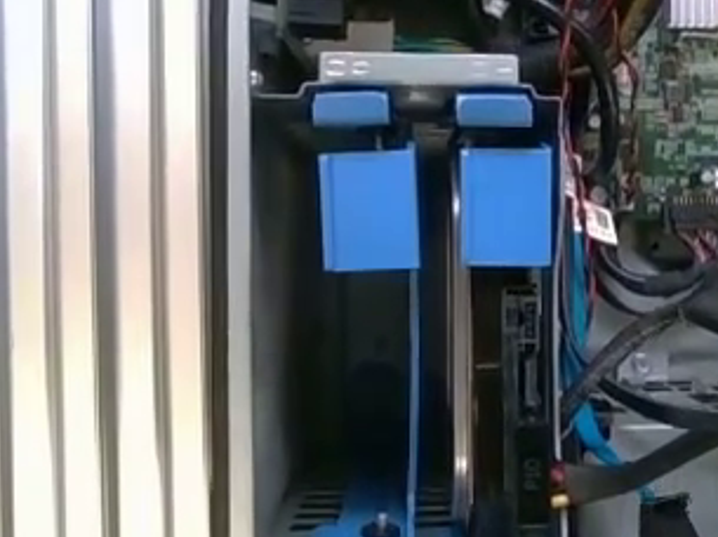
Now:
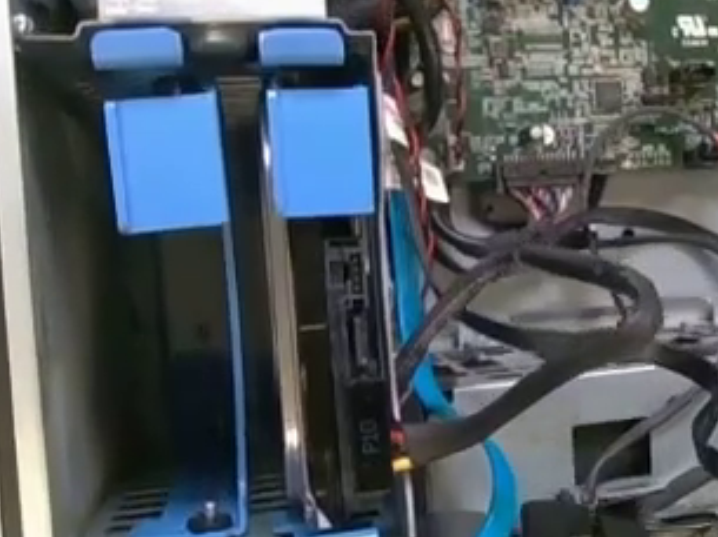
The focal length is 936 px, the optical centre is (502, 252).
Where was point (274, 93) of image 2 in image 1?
[467, 151]
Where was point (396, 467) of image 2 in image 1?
[555, 503]
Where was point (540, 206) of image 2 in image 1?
[706, 248]
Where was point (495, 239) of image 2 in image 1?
[659, 278]
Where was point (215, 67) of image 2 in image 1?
[413, 117]
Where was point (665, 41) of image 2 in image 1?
out of view
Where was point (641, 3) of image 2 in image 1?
out of view
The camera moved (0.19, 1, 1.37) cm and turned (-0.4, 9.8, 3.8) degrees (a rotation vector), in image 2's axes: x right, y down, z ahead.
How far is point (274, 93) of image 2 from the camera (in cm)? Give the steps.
Same point in image 1: (467, 151)
Lens distortion: small
Without the rotation = (467, 151) rotated by (0.4, -9.8, -3.8) degrees = (297, 150)
Shift in y = 150 - 93 = 57 px
Pixels from centre = 150 - 252 = -102 px
Depth = (focal length * move down - pixels from centre * move ahead) / shift = (936 * 1 - (-102) * 1.37) / 57 = (936 - (-139.74)) / 57 = 1075.74 / 57 = 18.9 cm
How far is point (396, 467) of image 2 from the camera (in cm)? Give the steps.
Same point in image 1: (555, 503)
Lens distortion: small
Without the rotation = (555, 503) rotated by (0.4, -9.8, -3.8) degrees = (411, 498)
Shift in y = 498 - 467 = 31 px
Pixels from centre = 498 - 252 = 246 px
Depth = (focal length * move down - pixels from centre * move ahead) / shift = (936 * 1 - 246 * 1.37) / 31 = (936 - 337.02) / 31 = 598.98 / 31 = 19.3 cm
